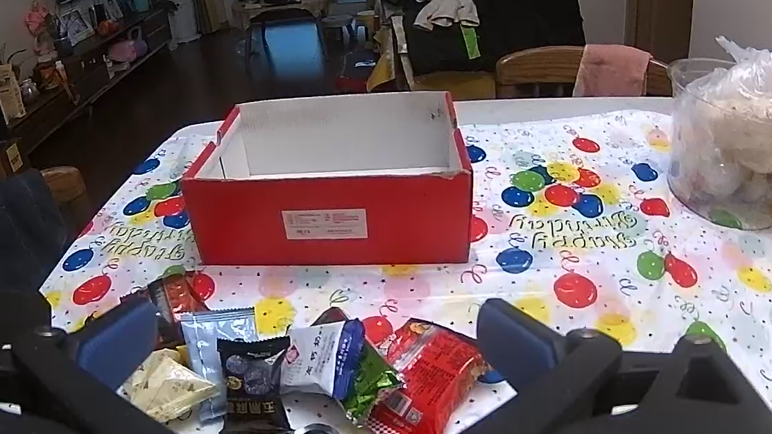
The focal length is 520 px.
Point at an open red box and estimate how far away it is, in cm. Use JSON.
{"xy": [331, 220], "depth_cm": 49.4}
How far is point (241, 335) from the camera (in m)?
0.40
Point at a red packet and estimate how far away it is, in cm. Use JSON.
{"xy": [424, 376], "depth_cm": 35.1}
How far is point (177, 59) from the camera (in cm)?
430.1
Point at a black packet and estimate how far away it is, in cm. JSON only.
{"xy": [254, 379], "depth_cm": 35.0}
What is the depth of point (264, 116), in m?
0.68
